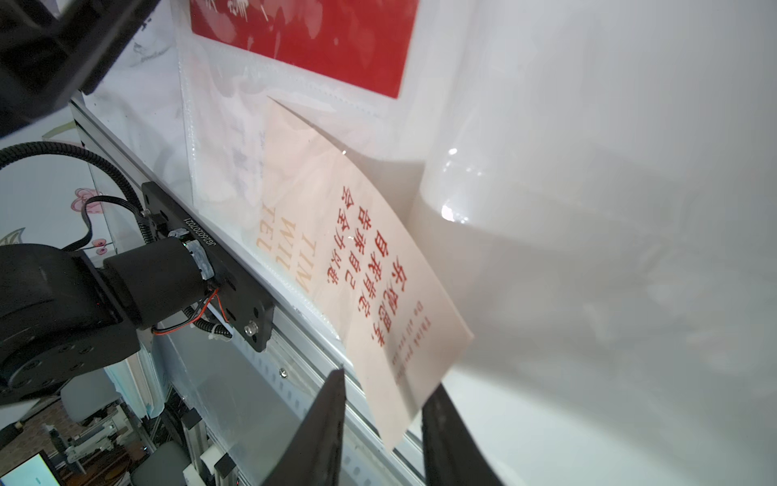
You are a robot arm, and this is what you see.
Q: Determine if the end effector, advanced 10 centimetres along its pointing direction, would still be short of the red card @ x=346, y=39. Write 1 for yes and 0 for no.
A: 0
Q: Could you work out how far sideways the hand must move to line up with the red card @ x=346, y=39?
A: left 1.3 centimetres
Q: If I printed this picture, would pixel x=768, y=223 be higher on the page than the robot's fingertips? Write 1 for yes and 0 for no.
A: 1
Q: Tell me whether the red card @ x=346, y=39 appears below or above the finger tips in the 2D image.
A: above
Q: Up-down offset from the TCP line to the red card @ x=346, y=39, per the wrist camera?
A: up 10.3 centimetres
